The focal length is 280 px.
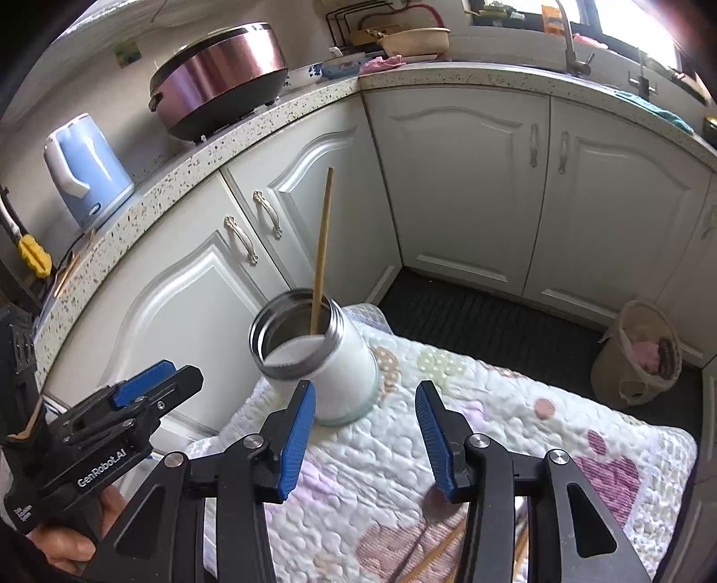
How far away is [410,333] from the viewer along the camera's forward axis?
3.020 ft

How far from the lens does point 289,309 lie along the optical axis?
0.24 metres

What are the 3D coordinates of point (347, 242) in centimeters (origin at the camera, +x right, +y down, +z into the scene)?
(-3.6, -19.8, 70.6)

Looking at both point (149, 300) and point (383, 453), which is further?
point (149, 300)

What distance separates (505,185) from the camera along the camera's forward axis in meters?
0.56

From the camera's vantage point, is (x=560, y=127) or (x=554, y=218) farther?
(x=554, y=218)

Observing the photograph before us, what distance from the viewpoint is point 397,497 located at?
0.750 feet

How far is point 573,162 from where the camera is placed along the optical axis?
40.1 centimetres

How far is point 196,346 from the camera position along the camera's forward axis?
0.42 meters

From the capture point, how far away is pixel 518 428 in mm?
233

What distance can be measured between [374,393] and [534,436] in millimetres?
180

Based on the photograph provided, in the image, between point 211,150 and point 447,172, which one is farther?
point 447,172

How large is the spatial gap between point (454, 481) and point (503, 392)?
22.9 cm

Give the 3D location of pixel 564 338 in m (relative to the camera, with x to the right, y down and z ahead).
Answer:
(0.690, 0.069, 0.752)

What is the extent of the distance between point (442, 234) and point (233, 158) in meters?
0.66

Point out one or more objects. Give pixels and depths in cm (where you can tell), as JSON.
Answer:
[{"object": "blue kettle", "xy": [85, 171]}, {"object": "chopstick", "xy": [321, 251]}, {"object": "can", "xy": [336, 372], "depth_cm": 22.5}, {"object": "small bin", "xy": [641, 354]}, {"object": "rice cooker", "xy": [220, 72]}, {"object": "speckled counter", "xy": [193, 153], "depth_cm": 31.2}]

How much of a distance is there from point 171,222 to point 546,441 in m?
0.54

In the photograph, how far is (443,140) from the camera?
1.828 feet
